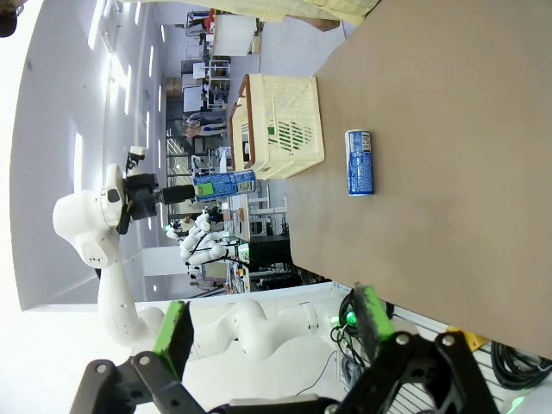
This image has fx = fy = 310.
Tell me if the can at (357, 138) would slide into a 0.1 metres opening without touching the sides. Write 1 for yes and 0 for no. 1
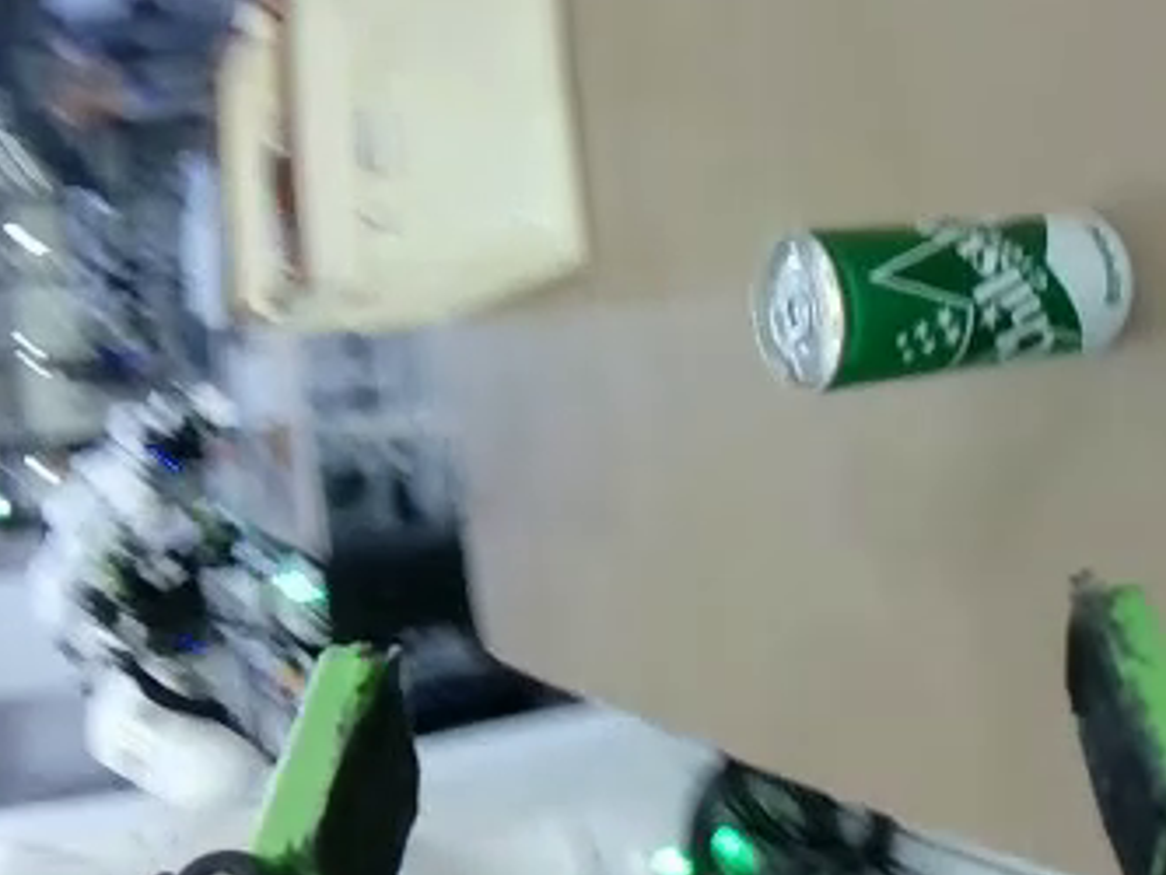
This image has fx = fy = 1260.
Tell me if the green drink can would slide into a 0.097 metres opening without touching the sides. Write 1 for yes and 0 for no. 1
